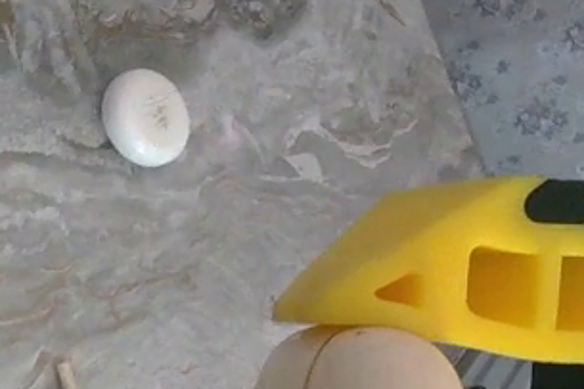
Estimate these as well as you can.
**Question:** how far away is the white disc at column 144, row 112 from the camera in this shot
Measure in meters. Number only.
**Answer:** 0.375

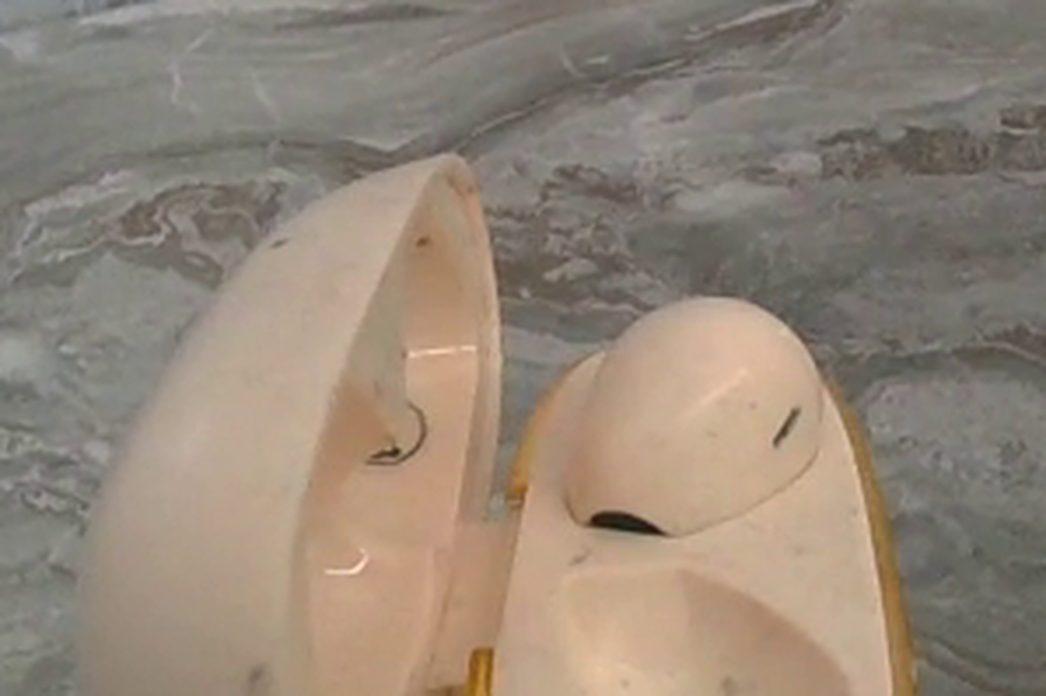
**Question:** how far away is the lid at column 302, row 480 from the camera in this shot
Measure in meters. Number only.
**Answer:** 0.059

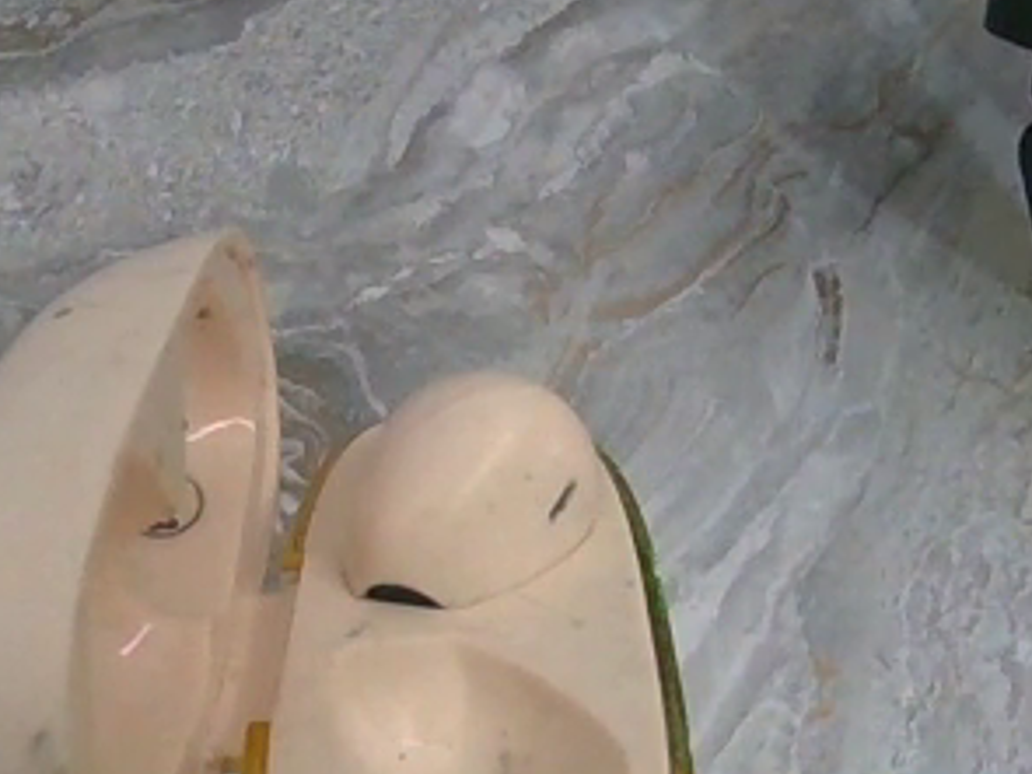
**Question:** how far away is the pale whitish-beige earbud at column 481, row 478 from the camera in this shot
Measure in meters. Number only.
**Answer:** 0.081

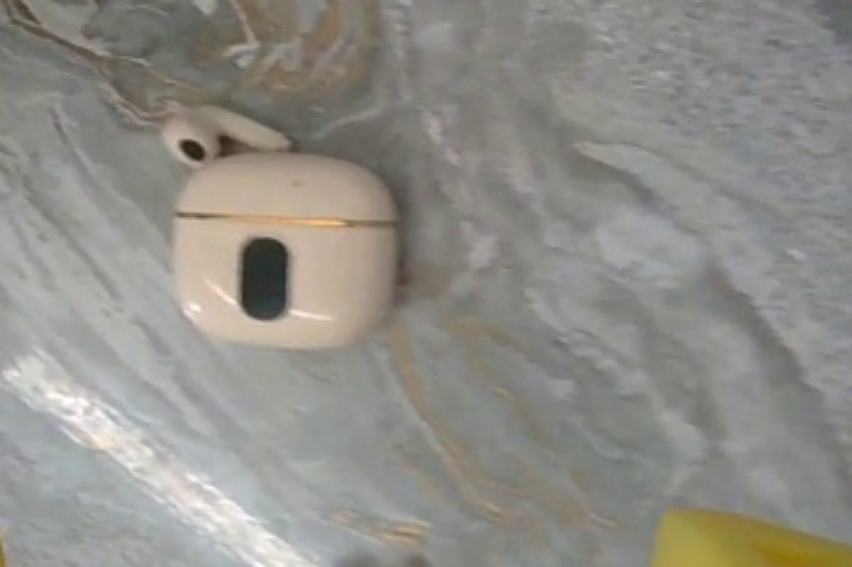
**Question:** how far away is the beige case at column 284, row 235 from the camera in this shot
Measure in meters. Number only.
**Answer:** 0.215

